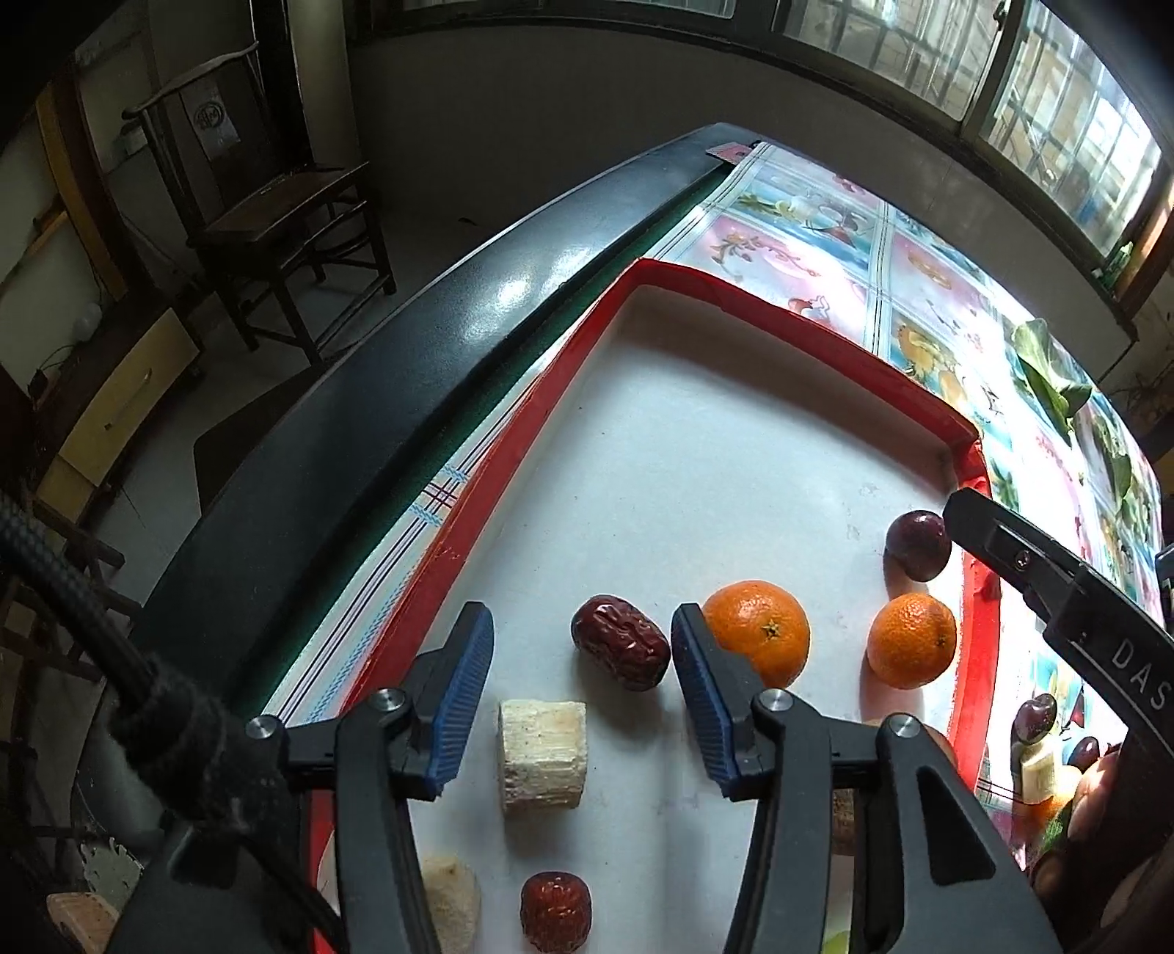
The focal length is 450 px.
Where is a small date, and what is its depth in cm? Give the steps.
Position in the image: (609, 627)
Edge pixels: (601, 665), (645, 615)
Apparent size = √((645 − 601)² + (665 − 615)²) = 67 px
Real size ≈ 1.9 cm
Distance from the camera = focal length × real size ÷ apparent size = 450 × 1.9 ÷ 67 = 12.8 cm
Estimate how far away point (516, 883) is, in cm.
9.8
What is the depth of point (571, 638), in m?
0.136
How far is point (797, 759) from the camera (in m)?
0.060
